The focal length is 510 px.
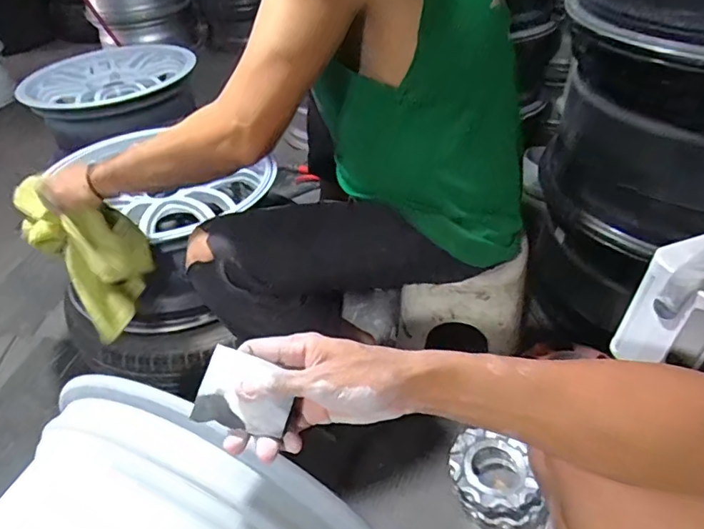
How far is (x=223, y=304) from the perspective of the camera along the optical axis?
0.68 metres

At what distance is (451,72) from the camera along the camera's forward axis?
698mm

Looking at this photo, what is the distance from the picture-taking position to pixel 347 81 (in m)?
0.69

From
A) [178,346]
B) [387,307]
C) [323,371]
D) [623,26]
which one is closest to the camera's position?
[323,371]

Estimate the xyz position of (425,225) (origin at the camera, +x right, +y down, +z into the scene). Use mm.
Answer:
(104, -55, 725)

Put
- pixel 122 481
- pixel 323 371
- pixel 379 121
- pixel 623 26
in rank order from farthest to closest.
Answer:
pixel 379 121 > pixel 623 26 > pixel 122 481 > pixel 323 371

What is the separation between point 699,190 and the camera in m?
0.67

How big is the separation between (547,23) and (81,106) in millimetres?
914

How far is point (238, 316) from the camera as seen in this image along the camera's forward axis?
0.68 m

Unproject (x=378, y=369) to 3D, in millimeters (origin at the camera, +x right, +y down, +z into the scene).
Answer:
(19, 75, 363)

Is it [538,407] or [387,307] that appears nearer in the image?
[538,407]

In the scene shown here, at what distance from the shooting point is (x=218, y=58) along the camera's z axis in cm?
191.6

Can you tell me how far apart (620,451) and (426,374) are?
5.70 inches

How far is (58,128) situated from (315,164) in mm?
525

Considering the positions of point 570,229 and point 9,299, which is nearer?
point 570,229

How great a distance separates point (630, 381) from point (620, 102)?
0.46 meters

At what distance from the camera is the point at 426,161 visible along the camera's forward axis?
70.8 centimetres

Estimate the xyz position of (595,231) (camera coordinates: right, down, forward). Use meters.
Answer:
(0.373, -0.051, 0.778)

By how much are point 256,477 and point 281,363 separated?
0.322 ft

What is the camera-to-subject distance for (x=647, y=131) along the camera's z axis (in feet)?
2.21

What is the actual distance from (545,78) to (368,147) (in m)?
0.70

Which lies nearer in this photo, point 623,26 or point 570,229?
point 623,26

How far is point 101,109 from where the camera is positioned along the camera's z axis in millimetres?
1035
